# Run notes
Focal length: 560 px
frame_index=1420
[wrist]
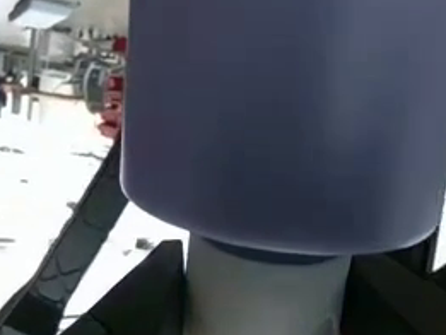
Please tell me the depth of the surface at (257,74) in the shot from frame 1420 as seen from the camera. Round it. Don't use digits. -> seven centimetres
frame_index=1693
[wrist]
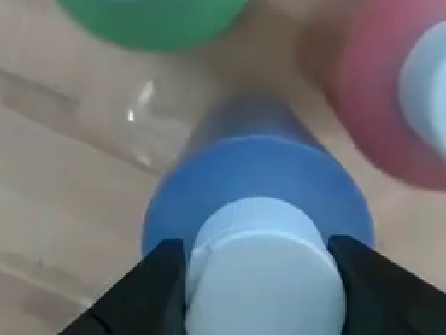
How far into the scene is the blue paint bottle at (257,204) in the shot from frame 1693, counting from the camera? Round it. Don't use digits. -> eleven centimetres
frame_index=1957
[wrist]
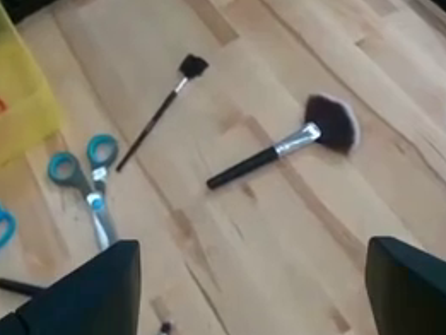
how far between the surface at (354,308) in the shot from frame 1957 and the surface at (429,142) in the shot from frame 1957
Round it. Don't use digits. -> seventeen centimetres
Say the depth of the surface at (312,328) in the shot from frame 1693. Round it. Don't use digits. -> nine centimetres
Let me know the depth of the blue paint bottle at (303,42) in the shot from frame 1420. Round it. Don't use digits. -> seven centimetres
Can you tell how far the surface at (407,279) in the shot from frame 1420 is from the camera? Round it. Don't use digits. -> nine centimetres
